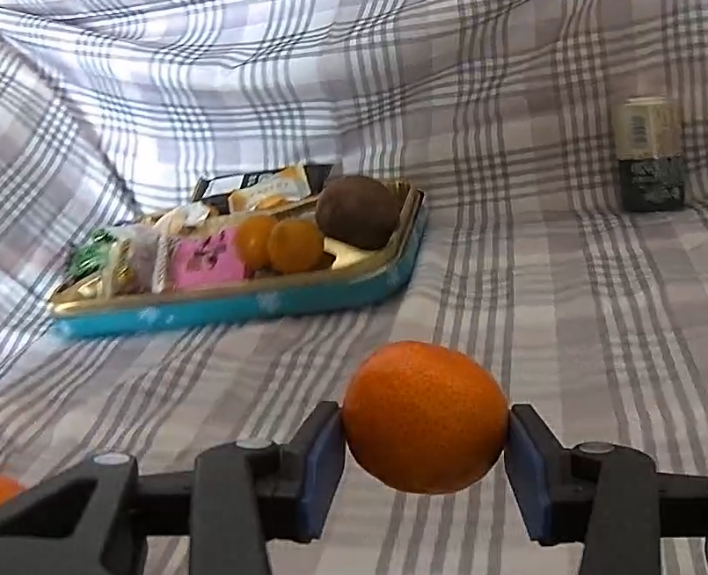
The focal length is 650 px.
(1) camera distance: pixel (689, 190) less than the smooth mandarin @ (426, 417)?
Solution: No
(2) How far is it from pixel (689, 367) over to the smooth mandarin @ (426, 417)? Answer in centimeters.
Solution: 22.5 cm
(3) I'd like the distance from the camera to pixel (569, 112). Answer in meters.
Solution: 0.515 m
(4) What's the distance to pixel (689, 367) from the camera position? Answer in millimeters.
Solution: 293 mm
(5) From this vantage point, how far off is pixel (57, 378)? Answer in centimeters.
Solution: 43.0 cm
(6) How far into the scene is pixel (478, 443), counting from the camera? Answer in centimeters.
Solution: 12.7 cm
